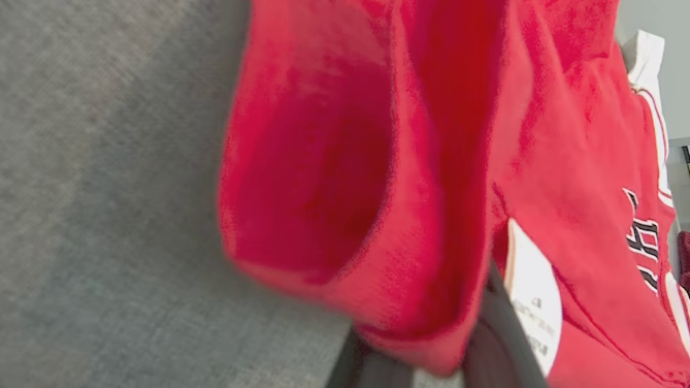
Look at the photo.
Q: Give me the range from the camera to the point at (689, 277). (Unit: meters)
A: Approx. 0.469 m
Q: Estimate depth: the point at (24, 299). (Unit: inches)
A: Approx. 3.6 in
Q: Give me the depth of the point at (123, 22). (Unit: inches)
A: Approx. 3.7 in
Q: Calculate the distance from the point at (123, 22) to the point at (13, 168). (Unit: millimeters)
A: Approx. 31 mm
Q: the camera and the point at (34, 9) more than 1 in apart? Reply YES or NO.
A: YES
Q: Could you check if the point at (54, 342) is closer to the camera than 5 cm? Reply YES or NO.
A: NO
